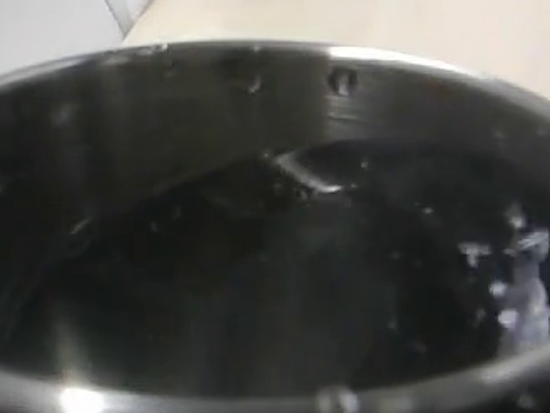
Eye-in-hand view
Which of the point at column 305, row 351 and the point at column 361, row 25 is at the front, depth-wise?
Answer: point at column 305, row 351
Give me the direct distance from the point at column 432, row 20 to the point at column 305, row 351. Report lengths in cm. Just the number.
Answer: 49.1
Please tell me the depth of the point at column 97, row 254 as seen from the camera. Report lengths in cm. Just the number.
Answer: 14.4
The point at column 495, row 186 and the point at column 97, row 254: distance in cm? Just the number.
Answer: 6.8
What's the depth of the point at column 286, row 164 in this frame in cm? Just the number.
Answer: 14.6
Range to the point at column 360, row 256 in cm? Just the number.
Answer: 14.6
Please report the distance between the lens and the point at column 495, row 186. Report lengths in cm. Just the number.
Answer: 12.7
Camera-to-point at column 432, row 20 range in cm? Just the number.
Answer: 60.0
